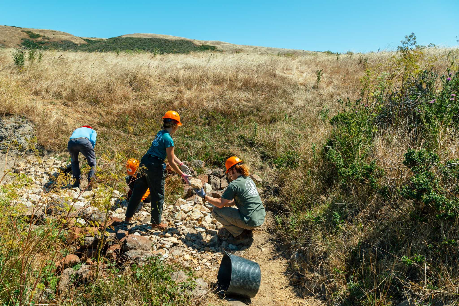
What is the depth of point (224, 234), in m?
4.230
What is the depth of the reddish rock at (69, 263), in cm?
280.7
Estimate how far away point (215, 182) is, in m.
5.543
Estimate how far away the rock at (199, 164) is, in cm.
593.4
